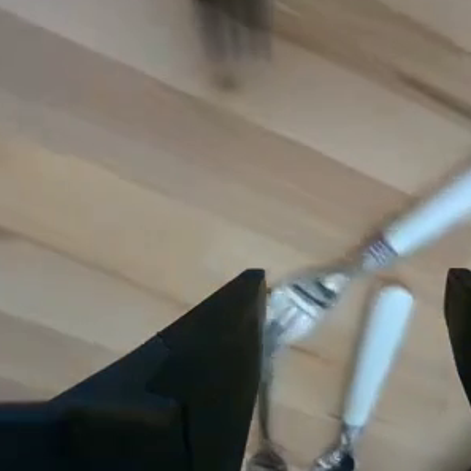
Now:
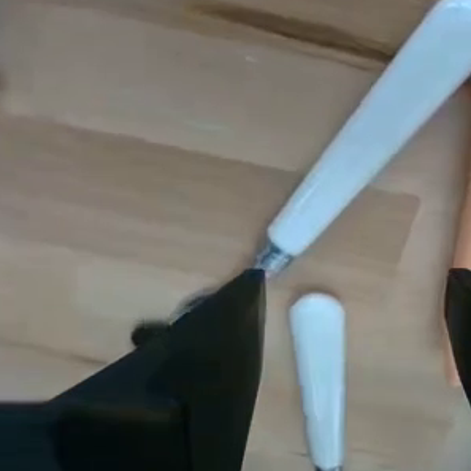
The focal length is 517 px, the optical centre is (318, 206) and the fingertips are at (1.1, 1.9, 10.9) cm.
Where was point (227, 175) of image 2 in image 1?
[362, 186]
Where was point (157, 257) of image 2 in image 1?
[282, 235]
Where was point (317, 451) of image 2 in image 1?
[349, 414]
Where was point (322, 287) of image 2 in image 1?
[403, 283]
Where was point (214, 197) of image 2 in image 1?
[346, 200]
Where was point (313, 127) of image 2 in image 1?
[432, 166]
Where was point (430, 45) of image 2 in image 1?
out of view
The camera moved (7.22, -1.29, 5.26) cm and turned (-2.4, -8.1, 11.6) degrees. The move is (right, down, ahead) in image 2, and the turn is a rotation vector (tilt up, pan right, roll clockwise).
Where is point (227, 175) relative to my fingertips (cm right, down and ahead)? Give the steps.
Match in image 1: (362, 186)
Lens distortion: small
Without the rotation = (362, 186) rotated by (2.4, 8.1, -11.6) degrees = (429, 148)
Shift in x = 429 - 227 = 202 px
Pixels from centre = 429 - 318 = 111 px
Depth = (focal length * move right - pixels from centre * move ahead) / shift = (517 * 7.22 - 111 * 5.26) / 202 = (3732.74 - 583.86) / 202 = 3148.88 / 202 = 15.6 cm
Right of the camera = (x - centre x) * depth / focal length = (227 - 318) * 15.6 / 517 = -2.7 cm
Down from the camera = (y - centre y) * depth / focal length = (175 - 206) * 15.6 / 517 = -0.9 cm
Offset = (right, down, depth) - fingertips = (-2.7, -0.9, 15.6) - (1.1, 1.9, 10.9) = (-3.8, -2.8, 4.7) cm
If I closed now, would that point be between the fingertips? no
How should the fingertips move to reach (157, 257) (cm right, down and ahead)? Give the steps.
Match in image 1: (282, 235)
Lens distortion: small
Without the rotation = (282, 235) rotated by (2.4, 8.1, -11.6) degrees = (359, 213)
Shift in x = 359 - 157 = 202 px
Pixels from centre = 359 - 318 = 41 px
Depth = (focal length * move right - pixels from centre * move ahead) / shift = (517 * 7.22 - 41 * 5.26) / 202 = (3732.74 - 215.66) / 202 = 3517.08 / 202 = 17.4 cm
Right of the camera = (x - centre x) * depth / focal length = (157 - 318) * 17.4 / 517 = -5.4 cm
Down from the camera = (y - centre y) * depth / focal length = (257 - 206) * 17.4 / 517 = 1.7 cm
Offset = (right, down, depth) - fingertips = (-5.4, 1.7, 17.4) - (1.1, 1.9, 10.9) = (-6.5, -0.2, 6.5) cm
If I closed now, would that point be between the fingertips? no
